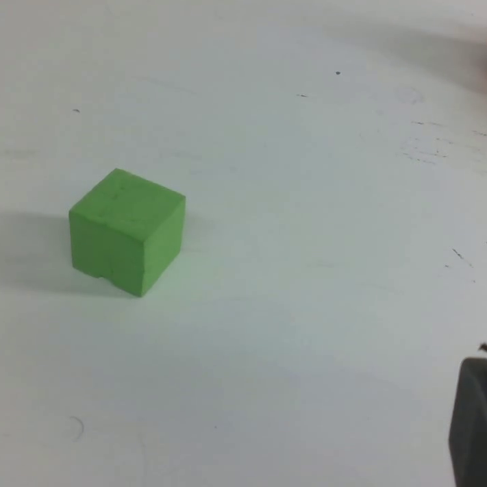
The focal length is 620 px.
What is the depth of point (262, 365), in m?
0.253
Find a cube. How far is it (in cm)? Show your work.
Pixel: (127, 215)
Edge pixels: (104, 277), (147, 180)
Apparent size = sqrt((147 - 104)^2 + (277 - 180)^2) = 106 px
Physical size ≈ 4.6 cm
Distance from the camera = focal length * physical size / apparent size = 620 * 4.6 / 106 = 26.9 cm
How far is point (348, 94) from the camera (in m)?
0.425
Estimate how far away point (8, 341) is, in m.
0.240
